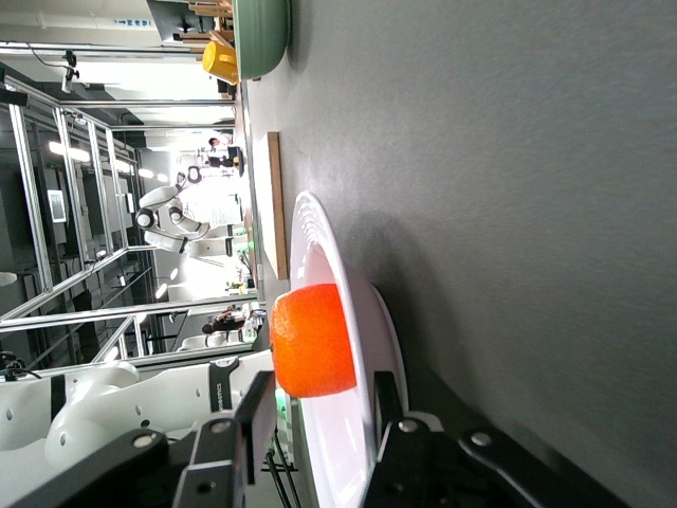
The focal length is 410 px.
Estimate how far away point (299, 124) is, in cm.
43.7
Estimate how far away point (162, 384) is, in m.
0.708
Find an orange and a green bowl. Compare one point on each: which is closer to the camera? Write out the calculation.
Orange: at (309, 332), depth: about 21.0 cm
Green bowl: at (261, 21), depth: about 41.1 cm
Depths: 21.0 < 41.1
Closer to the camera: orange
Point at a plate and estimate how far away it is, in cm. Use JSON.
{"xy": [340, 418], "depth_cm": 27.6}
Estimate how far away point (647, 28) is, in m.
0.074
